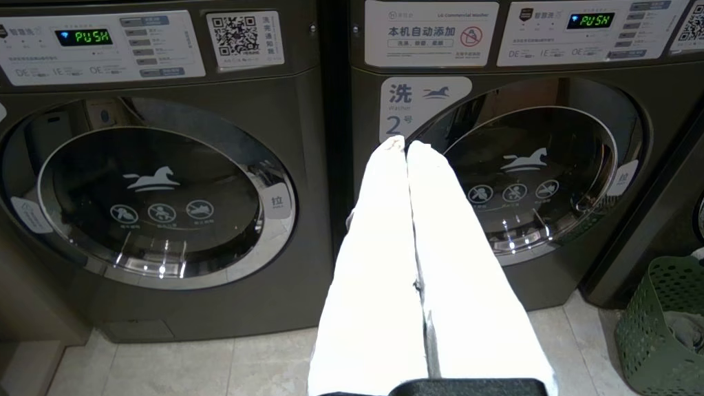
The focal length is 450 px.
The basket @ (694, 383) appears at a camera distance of 108.6 centimetres.
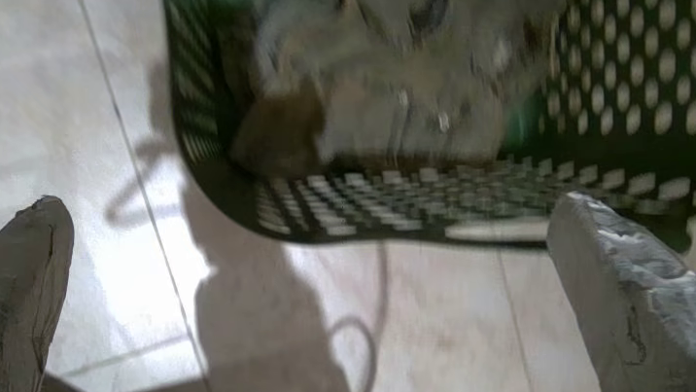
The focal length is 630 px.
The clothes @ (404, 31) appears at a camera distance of 55.3 centimetres.
